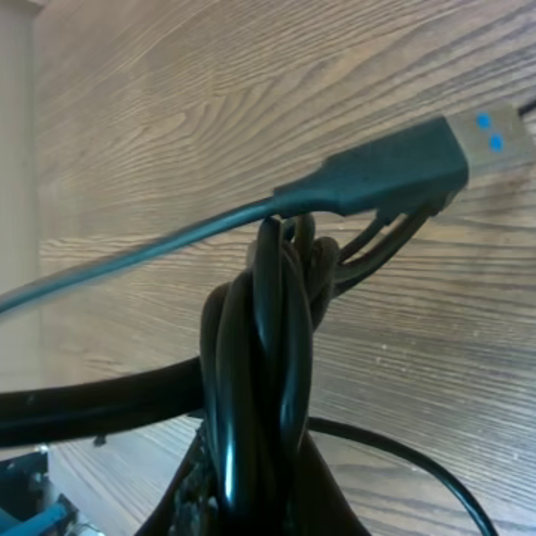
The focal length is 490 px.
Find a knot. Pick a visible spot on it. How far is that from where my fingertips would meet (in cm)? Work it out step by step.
Where the fingertips would meet: pixel (269, 443), depth ≈ 9.5 cm
Knot: pixel (265, 310), depth ≈ 8.8 cm
Forward = object depth − fingertip depth = 8.8 − 9.5 = -0.7 cm
Right of the fingertips ≈ -0.1 cm
Down from the fingertips ≈ -2.7 cm
Total distance = √(forward² + right² + down²) = √((-0.7)² + (-0.1)² + (-2.7)²) = 2.8 cm
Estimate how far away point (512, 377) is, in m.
0.266
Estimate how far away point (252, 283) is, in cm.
9.3
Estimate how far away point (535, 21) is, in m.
0.250
